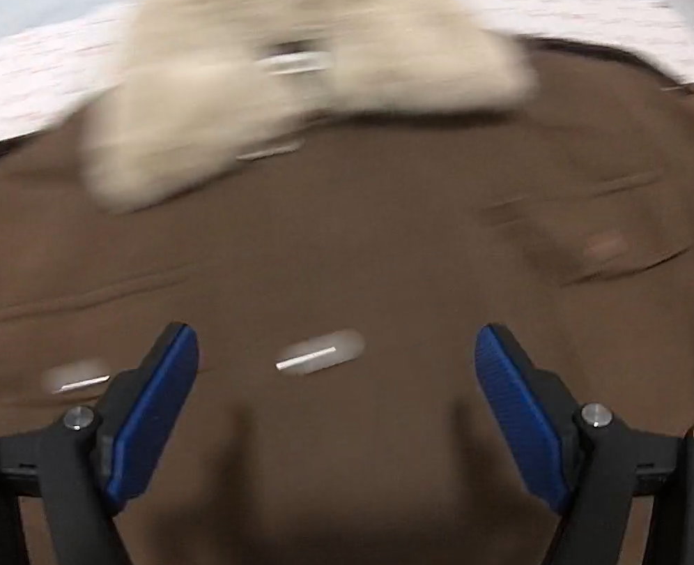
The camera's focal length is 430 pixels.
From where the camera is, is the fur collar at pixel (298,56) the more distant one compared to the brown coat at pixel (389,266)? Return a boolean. True
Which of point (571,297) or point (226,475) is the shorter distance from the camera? Point (226,475)
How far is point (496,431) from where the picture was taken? 15.5 centimetres
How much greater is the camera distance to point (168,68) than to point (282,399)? 3.3 centimetres
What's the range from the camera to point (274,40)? 22.1 centimetres
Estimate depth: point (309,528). 14.2 centimetres
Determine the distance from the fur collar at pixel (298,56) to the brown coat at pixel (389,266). 12.9 centimetres
